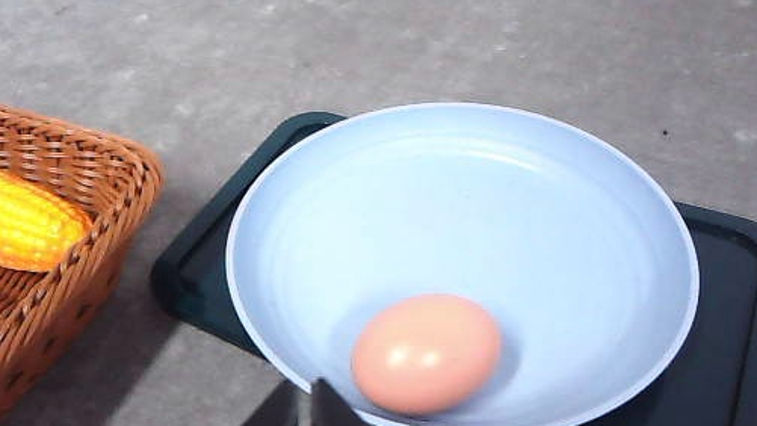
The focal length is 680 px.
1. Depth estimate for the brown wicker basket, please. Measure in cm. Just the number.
25.5
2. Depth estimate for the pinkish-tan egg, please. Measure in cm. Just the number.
24.6
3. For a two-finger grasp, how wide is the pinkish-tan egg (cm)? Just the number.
5.4
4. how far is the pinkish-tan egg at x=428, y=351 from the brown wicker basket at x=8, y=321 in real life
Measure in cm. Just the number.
15.5
